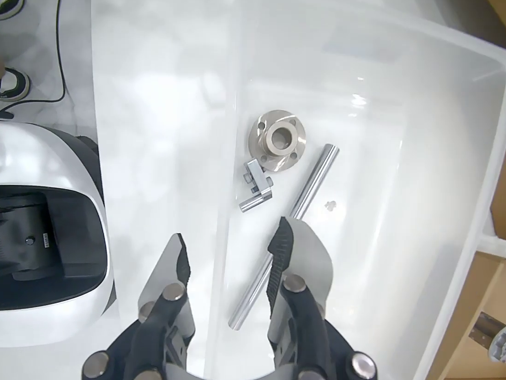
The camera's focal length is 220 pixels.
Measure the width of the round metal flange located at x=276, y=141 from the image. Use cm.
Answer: It's about 5.4 centimetres across.
